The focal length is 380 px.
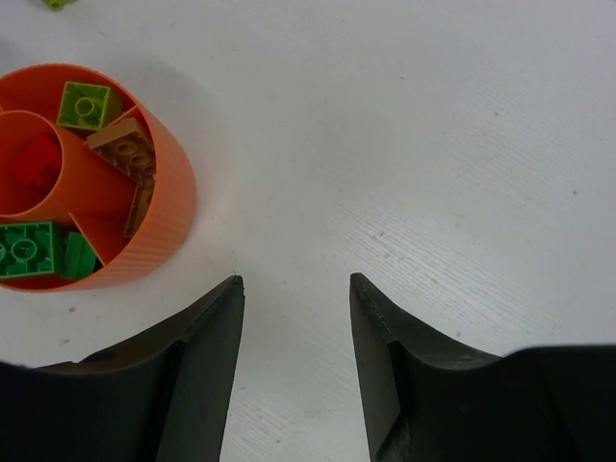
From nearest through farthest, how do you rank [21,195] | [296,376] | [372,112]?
[21,195] → [296,376] → [372,112]

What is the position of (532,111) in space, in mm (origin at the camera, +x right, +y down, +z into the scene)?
(192, -106, 324)

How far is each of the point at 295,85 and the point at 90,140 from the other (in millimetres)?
178

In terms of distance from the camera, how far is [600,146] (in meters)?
0.318

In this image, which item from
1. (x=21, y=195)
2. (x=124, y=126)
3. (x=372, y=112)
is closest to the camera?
(x=124, y=126)

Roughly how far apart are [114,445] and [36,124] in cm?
24.4

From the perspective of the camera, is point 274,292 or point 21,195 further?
point 274,292

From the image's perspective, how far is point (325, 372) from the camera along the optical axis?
0.309 meters

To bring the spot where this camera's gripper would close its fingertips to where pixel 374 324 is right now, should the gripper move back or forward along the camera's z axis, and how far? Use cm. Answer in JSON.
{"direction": "back", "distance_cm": 5.7}

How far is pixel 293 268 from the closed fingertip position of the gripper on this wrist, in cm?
17.1

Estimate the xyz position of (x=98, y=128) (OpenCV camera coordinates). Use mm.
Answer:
(-141, -70, 252)

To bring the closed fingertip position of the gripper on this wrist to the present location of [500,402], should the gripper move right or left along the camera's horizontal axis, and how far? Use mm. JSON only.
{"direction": "right", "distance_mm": 25}

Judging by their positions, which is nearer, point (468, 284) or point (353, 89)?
point (468, 284)

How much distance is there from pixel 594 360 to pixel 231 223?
308 millimetres

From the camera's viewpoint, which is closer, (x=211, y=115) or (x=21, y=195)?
(x=21, y=195)

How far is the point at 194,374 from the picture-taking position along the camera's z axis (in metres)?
0.085

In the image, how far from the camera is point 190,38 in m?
0.346

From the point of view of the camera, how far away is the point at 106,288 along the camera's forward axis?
0.326 meters

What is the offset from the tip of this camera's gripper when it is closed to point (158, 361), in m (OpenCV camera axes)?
(-0.023, 0.004, -0.079)

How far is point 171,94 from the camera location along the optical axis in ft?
1.119

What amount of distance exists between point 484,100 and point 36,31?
16.43 inches

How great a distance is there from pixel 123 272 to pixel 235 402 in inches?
5.49

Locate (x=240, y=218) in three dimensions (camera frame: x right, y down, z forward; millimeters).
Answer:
(-60, -14, 326)

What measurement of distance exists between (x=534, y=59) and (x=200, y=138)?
11.85 inches

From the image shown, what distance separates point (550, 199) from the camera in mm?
315

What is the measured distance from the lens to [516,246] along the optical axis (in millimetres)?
312

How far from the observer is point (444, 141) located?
32.5 centimetres
